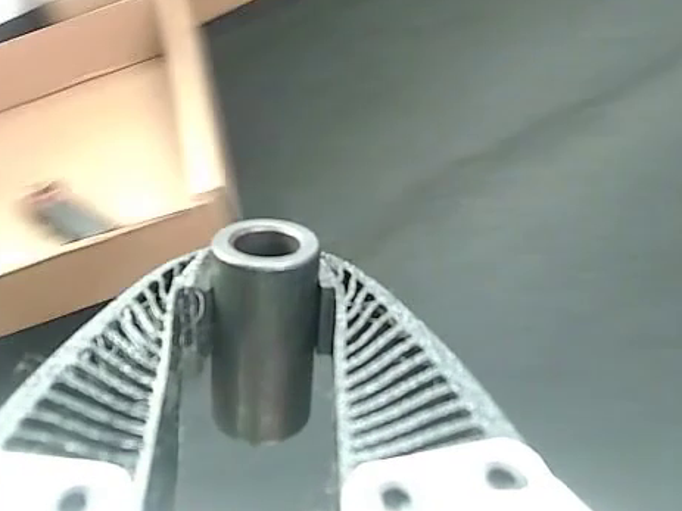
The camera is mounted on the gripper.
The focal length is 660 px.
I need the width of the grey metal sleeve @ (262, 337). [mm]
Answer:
20 mm
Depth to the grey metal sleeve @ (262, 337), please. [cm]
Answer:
12.0 cm
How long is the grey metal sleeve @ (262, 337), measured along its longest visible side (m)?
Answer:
0.043 m
